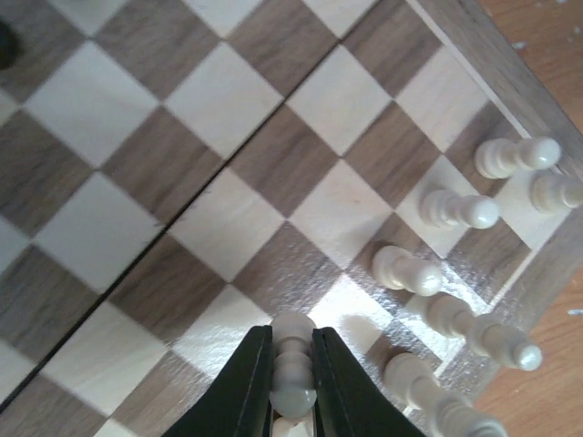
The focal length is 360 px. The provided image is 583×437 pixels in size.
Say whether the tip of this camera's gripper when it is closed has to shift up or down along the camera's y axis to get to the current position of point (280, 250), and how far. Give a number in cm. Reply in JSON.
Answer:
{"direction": "up", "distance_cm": 2.3}

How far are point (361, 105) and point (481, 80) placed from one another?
0.053 metres

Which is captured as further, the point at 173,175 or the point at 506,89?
the point at 506,89

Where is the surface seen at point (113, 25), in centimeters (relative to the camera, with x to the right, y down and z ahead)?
(-5.7, -6.3, 11.5)

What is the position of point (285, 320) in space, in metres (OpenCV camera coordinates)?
(-0.001, 0.027, 0.097)

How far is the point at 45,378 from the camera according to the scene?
0.116 meters

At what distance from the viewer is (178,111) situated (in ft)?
0.394

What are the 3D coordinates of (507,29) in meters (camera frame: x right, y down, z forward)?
(0.106, -0.092, 0.171)

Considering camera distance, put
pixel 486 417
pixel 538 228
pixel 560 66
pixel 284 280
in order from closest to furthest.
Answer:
1. pixel 486 417
2. pixel 284 280
3. pixel 538 228
4. pixel 560 66

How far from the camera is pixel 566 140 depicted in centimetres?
15.2

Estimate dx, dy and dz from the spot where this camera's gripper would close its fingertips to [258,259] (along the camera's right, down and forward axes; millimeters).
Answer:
(-12, -21, 33)

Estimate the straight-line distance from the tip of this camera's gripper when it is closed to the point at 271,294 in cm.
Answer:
3.7

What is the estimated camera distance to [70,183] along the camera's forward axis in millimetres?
115

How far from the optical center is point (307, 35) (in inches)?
5.00

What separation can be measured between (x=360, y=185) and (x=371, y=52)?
0.163 ft

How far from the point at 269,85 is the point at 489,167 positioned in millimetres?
91

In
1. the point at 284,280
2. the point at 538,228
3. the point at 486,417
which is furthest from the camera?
the point at 538,228

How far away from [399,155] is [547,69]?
0.108 m

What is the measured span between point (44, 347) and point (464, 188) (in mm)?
163

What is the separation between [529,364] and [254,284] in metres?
0.089

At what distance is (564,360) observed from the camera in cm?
18.9

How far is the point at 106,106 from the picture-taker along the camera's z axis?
11.6 centimetres

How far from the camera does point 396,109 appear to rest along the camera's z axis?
5.33 inches

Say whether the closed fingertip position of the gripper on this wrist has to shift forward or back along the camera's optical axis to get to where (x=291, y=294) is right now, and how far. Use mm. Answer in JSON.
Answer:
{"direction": "forward", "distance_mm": 37}

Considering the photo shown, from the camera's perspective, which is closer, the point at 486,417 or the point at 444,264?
the point at 486,417

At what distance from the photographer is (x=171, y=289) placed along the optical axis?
4.83 inches

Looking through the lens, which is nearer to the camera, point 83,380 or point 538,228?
point 83,380
